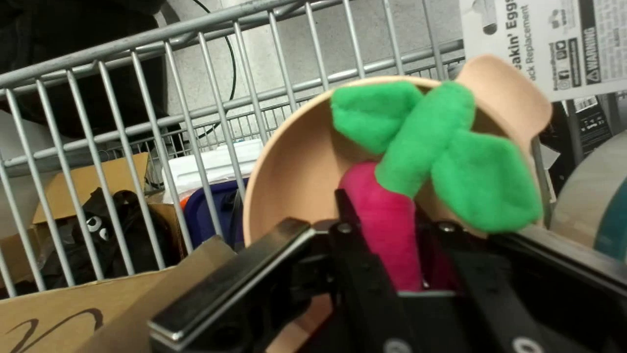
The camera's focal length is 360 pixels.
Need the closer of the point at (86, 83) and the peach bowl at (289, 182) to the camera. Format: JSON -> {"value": "peach bowl at (289, 182)"}
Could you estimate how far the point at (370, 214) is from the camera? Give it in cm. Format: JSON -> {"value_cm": 13.6}
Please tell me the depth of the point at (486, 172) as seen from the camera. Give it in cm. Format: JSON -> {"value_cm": 11.8}
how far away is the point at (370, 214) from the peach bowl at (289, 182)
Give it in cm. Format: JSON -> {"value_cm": 4.9}
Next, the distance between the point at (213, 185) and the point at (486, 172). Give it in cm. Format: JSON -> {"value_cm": 51.4}
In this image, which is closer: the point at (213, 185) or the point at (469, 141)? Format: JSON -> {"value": "point at (469, 141)"}
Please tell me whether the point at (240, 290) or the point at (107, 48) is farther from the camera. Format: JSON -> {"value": "point at (107, 48)"}
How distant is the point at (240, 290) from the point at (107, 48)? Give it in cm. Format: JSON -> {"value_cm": 16.8}
